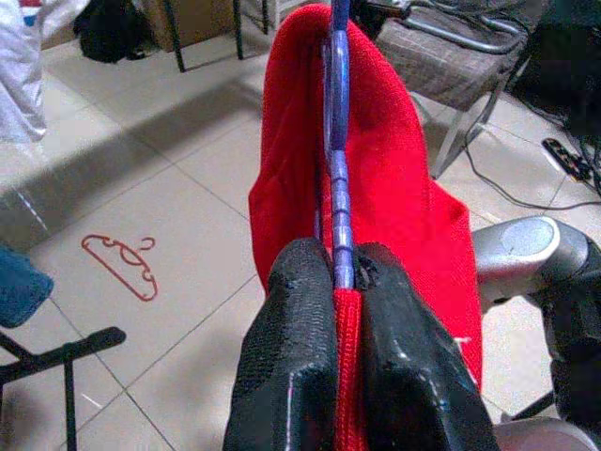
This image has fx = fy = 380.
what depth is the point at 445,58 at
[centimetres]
roughly 101.7 centimetres

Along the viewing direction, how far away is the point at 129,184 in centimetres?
roughly 119.7 centimetres

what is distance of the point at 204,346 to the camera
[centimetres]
roughly 91.5 centimetres

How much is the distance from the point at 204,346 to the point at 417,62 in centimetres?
roughly 93.2 centimetres

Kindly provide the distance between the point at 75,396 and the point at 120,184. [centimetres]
roughly 62.7 centimetres

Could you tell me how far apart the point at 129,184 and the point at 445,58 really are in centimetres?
roughly 100.0 centimetres

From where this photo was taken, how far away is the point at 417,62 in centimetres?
roughly 104.7 centimetres

